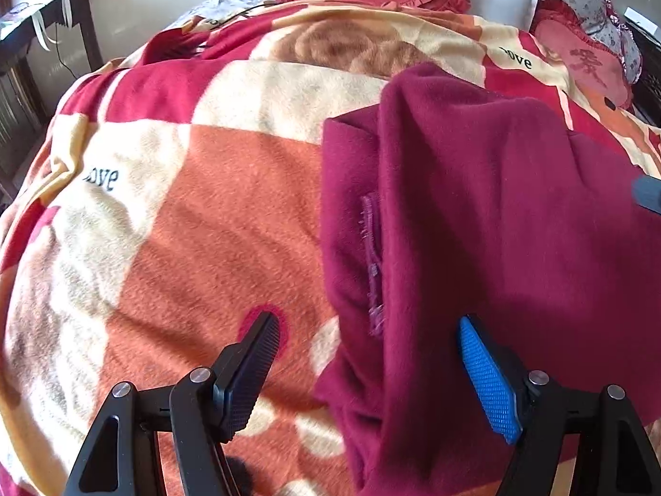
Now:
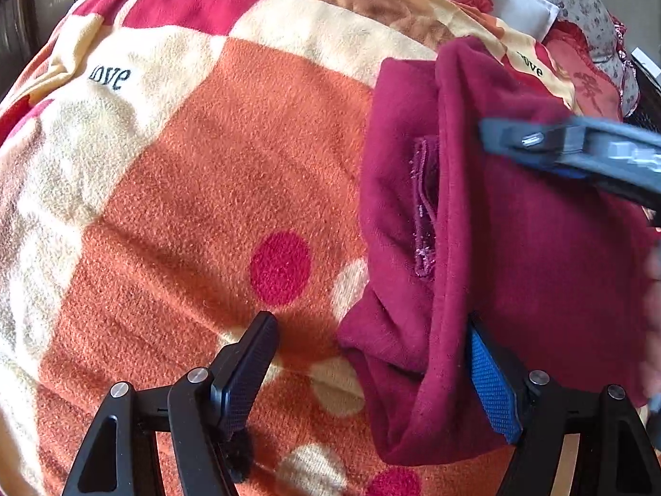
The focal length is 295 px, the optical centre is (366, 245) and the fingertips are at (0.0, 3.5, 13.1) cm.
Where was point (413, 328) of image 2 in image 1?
[374, 384]
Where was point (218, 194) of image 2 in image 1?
[204, 279]
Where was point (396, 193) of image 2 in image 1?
[353, 257]
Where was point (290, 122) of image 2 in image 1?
[256, 200]
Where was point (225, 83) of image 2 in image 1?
[197, 171]
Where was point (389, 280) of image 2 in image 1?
[351, 341]
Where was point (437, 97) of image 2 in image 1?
[379, 146]
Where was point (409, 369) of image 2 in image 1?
[376, 418]
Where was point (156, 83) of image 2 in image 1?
[140, 181]
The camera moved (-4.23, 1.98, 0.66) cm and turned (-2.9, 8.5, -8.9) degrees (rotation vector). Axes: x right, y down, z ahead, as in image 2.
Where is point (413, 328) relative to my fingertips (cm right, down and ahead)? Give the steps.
Match in image 1: (374, 384)
Lens distortion: small
With the camera's turn undone = (374, 384) rotated by (2.9, -8.5, 8.9) degrees = (310, 364)
Parallax in x = 310 − 413 = -103 px
Pixels from centre = 310 − 366 = -56 px
Depth = (focal length × move right − pixels from centre × move ahead) ÷ parallax = (295 × (-4.23) − (-56) × 0.66) ÷ (-103) = (-1247.85 − (-36.96)) ÷ (-103) = -1210.89 ÷ (-103) = 11.8 cm
Right of the camera = (x − centre x) × depth ÷ focal length = (413 − 366) × 11.8 ÷ 295 = 1.9 cm
Down from the camera = (y − centre y) × depth ÷ focal length = (328 − 245) × 11.8 ÷ 295 = 3.3 cm
From the fingertips = (right, down, depth) − fingertips = (1.9, 3.3, 11.8) − (0.0, 3.5, 13.1) = (1.9, -0.2, -1.3) cm
Between the fingers? yes
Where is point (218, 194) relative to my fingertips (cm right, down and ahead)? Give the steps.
Match in image 1: (204, 279)
Lens distortion: too large to triangulate
Depth by eye ≈ 12.3 cm
Right of the camera ≈ -6.9 cm
Down from the camera ≈ -2.4 cm
From the fingertips = (right, down, depth) − fingertips = (-6.9, -2.4, 12.3) − (0.0, 3.5, 13.1) = (-6.9, -5.9, -0.8) cm
Between the fingers? no
